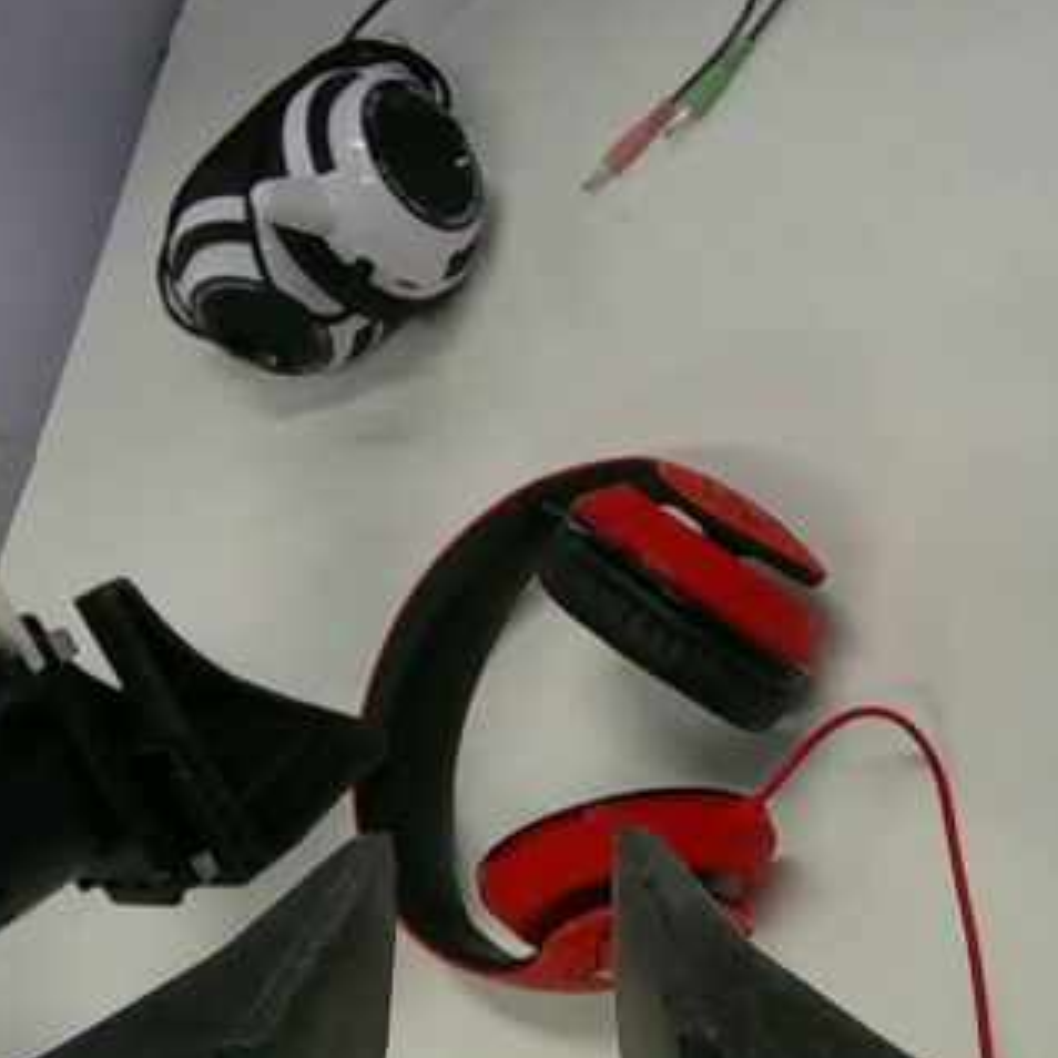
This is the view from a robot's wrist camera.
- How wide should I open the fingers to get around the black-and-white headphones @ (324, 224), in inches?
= 5.7
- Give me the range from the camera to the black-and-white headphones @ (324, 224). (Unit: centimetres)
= 51.4
